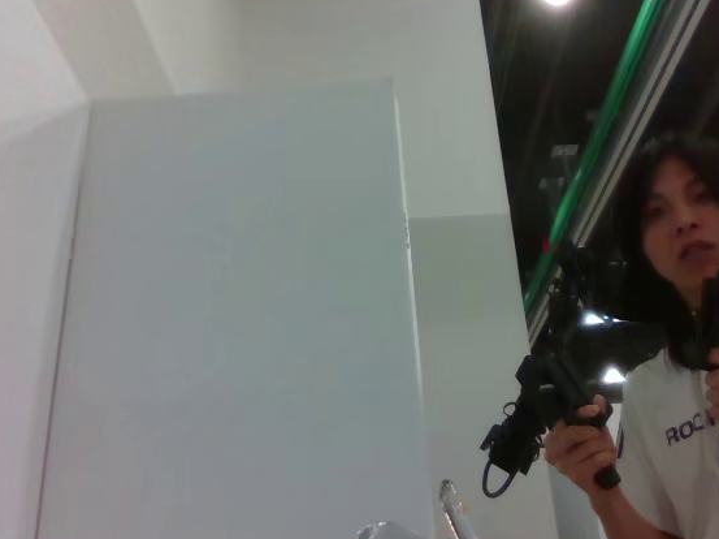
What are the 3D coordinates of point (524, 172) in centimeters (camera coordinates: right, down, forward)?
(105.3, -61.9, 505.1)

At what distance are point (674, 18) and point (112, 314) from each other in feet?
8.203

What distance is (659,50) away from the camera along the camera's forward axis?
9.482 ft

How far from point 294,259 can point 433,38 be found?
5.463ft

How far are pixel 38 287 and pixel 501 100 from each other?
4.012 metres

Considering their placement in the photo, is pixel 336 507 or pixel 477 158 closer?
pixel 336 507

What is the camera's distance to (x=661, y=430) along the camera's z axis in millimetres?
991

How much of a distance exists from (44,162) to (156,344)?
0.229 meters

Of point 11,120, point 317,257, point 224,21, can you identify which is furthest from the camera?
point 224,21

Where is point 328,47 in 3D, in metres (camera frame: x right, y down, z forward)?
(-0.093, -0.660, 2.352)

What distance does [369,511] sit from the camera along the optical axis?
2.573 ft

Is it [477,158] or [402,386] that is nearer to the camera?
[402,386]

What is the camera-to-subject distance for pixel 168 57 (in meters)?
1.462

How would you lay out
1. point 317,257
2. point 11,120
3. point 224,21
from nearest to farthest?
point 11,120 → point 317,257 → point 224,21

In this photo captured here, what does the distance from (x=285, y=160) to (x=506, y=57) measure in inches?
139.50

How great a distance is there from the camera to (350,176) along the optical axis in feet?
3.116

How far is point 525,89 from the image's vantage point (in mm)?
4408

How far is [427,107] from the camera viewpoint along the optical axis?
2.258 m

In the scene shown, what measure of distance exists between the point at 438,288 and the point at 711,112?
2.391 metres

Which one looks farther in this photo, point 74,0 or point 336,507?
point 74,0

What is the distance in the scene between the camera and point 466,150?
218.8 cm

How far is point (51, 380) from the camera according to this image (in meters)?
0.834

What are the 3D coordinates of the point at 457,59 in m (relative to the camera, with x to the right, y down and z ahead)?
(0.289, -0.624, 2.348)
